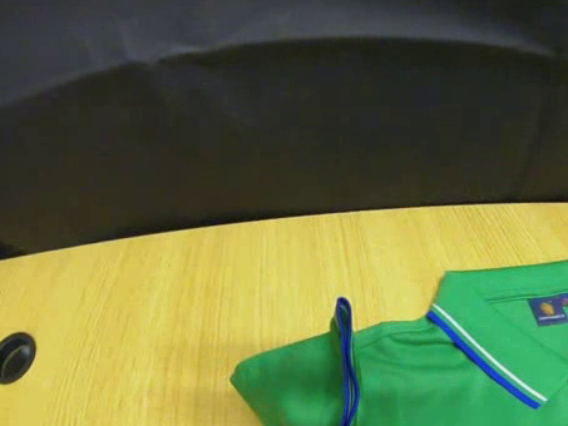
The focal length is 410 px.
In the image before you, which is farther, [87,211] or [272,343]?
[87,211]

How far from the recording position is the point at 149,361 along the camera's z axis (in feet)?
0.820

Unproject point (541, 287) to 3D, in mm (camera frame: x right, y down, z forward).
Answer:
(190, 55, 249)

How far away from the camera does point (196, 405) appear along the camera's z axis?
216mm

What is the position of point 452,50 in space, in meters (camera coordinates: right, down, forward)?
(0.116, -0.149, 0.266)

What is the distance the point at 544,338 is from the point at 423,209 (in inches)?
7.27

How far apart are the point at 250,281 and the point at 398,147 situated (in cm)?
17.4

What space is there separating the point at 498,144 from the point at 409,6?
0.528ft

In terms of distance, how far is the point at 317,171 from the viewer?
34.2cm

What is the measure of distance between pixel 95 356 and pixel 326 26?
0.313 m

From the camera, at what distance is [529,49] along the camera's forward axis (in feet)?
0.843

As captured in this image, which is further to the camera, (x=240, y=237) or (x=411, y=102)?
(x=240, y=237)

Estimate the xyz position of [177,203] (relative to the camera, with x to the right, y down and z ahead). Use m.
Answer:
(-0.097, -0.013, 0.358)

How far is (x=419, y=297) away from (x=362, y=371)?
0.275 ft

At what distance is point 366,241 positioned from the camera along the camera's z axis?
0.333 metres

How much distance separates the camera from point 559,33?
24.3cm

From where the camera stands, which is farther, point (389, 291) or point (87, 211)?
point (87, 211)

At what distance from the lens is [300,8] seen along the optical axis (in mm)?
253

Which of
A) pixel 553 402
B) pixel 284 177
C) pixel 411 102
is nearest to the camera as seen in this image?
pixel 553 402

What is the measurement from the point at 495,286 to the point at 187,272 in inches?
9.62

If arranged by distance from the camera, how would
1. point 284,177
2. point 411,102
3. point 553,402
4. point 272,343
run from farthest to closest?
point 284,177 → point 411,102 → point 272,343 → point 553,402

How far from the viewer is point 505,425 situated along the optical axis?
0.549 ft

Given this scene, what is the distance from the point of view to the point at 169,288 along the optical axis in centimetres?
31.1
